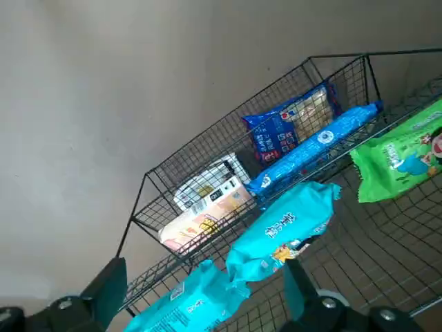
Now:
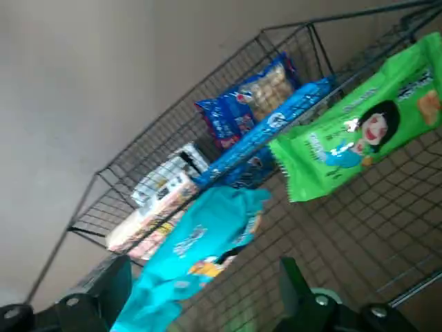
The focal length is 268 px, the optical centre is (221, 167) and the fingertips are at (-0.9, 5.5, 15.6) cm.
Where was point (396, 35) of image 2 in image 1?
out of view
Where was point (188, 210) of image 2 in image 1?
[275, 200]
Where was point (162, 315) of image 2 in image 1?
[236, 294]
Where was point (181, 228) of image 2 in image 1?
[271, 214]
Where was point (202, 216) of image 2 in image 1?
[291, 206]
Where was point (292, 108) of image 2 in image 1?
[341, 128]
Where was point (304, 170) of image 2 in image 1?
[376, 175]
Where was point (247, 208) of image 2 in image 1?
[332, 200]
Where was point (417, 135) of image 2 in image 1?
out of view
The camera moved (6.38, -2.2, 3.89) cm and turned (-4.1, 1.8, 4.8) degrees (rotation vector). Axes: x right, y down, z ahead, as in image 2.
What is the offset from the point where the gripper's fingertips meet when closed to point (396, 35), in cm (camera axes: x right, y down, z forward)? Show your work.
Match in image 1: out of view, so can't triangulate
Depth ≈ 18.7 cm
Right of the camera = (x - centre x) × depth / focal length = (396 - 221) × 18.7 / 268 = 12.2 cm
Down from the camera = (y - centre y) × depth / focal length = (35 - 167) × 18.7 / 268 = -9.2 cm
Offset = (right, down, depth) - fingertips = (12.2, -9.2, 18.7) - (-0.9, 5.5, 15.6) = (13.1, -14.7, 3.1) cm
Would the fingertips close on that exact spot? no
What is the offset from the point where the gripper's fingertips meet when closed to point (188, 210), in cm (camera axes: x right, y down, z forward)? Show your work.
Match in image 1: (275, 200)
Lens distortion: small
With the camera's turn undone = (275, 200) rotated by (4.1, -1.8, -4.8) degrees = (268, 176)
Shift in x = 268 - 188 = 80 px
Pixels from centre = 268 - 221 = 47 px
Depth = (focal length × move right - pixels from centre × move ahead) / shift = (268 × 6.38 - 47 × 3.89) / 80 = (1709.84 - 182.83) / 80 = 1527.01 / 80 = 19.1 cm
Right of the camera = (x - centre x) × depth / focal length = (188 - 221) × 19.1 / 268 = -2.4 cm
Down from the camera = (y - centre y) × depth / focal length = (210 - 167) × 19.1 / 268 = 3.1 cm
Offset = (right, down, depth) - fingertips = (-2.4, 3.1, 19.1) - (-0.9, 5.5, 15.6) = (-1.5, -2.4, 3.5) cm
Would the fingertips close on that exact spot? no
